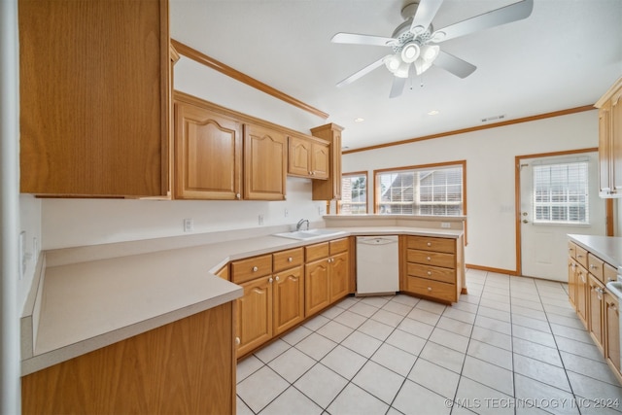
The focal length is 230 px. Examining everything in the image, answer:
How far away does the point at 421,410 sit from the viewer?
1382 mm

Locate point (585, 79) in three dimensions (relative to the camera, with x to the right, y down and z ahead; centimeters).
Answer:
(296, -138, 252)

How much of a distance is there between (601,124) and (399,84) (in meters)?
2.18

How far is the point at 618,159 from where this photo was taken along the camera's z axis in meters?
1.97

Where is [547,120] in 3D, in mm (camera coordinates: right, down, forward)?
(3546, -1311, 3494)

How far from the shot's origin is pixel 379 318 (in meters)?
2.45

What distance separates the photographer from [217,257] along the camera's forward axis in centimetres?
162

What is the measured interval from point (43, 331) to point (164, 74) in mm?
869

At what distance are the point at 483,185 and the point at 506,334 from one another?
273cm

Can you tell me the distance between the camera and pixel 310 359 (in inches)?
72.2

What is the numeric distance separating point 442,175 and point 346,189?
218cm

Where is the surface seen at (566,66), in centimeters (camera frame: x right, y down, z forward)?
(249, -138, 228)

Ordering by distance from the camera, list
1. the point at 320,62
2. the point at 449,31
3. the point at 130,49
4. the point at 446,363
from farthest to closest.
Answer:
the point at 320,62 → the point at 446,363 → the point at 449,31 → the point at 130,49

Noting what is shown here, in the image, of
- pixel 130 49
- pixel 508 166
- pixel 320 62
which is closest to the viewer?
pixel 130 49

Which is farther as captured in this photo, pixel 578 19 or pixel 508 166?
pixel 508 166

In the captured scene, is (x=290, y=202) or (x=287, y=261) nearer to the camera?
(x=287, y=261)

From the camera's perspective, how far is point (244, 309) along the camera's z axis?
1760 millimetres

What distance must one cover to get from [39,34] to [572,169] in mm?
5266

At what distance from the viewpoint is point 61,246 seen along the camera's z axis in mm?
1442

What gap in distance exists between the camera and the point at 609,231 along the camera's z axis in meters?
3.11

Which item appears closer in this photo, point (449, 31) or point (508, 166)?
point (449, 31)

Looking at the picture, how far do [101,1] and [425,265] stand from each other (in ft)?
10.5

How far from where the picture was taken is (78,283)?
1.10m
